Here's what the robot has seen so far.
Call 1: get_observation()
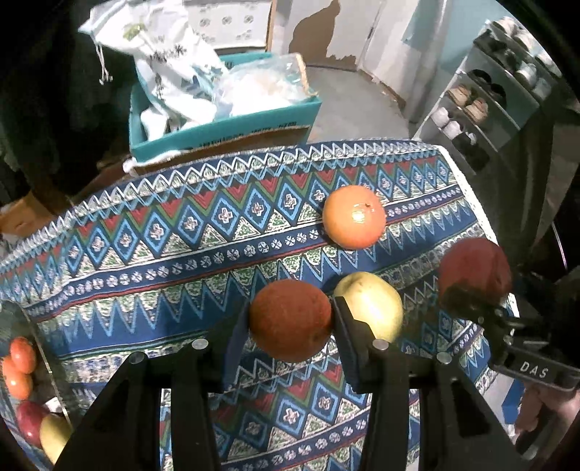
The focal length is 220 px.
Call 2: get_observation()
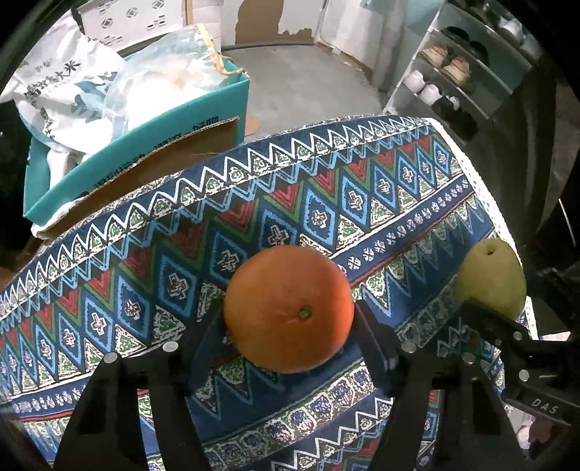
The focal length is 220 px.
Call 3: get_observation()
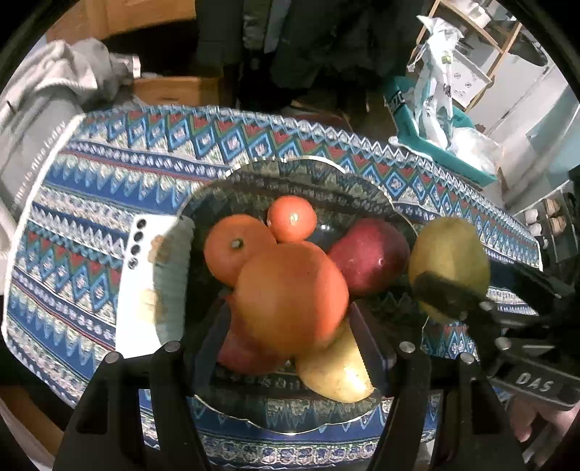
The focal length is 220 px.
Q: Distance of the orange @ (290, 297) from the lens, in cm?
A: 9.7 cm
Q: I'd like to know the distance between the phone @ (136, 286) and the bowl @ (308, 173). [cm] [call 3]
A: 20.4 cm
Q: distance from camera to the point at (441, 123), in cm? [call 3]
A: 38.9 cm
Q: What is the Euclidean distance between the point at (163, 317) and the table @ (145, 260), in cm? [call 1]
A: 5.6 cm
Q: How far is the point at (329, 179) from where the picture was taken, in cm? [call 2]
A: 16.3 cm
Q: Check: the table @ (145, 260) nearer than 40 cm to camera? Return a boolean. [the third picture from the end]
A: true
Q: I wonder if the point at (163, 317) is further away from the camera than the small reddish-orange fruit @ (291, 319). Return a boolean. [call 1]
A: true
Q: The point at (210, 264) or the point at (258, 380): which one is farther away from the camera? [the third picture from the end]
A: the point at (210, 264)
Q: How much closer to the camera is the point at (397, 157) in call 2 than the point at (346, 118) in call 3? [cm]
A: 41.4 cm
